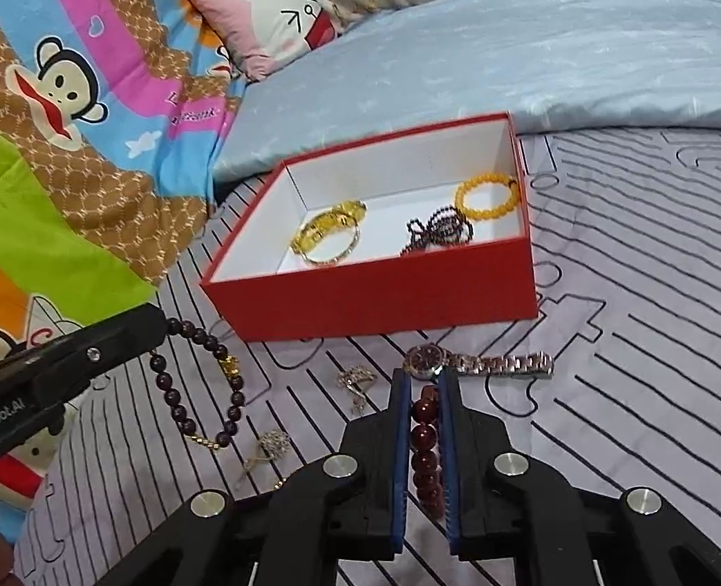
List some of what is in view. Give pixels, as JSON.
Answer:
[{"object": "reddish bead bracelet", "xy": [427, 452]}, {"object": "dark bead bracelet", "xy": [195, 387]}]

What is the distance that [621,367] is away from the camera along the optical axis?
20.6 centimetres

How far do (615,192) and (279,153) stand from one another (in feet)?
1.33

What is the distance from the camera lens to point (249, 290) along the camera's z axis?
0.29 metres

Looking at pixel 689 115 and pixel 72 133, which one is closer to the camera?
pixel 689 115

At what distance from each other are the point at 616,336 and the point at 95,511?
0.40 m

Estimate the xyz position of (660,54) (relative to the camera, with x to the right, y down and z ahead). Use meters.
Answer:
(0.405, -0.336, 0.419)

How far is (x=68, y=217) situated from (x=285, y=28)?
753 mm

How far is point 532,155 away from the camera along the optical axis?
0.39 meters

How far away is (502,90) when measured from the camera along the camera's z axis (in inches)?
17.37

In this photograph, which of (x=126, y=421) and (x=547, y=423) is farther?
(x=126, y=421)

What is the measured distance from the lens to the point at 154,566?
51 millimetres

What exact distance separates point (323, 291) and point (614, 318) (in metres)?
0.18

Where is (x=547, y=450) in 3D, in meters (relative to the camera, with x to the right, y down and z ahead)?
(0.094, 0.083, 0.195)

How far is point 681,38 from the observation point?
45.1 centimetres

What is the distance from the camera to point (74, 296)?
40.6cm

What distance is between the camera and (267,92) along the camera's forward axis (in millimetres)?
792

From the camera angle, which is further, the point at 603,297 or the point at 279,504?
the point at 603,297
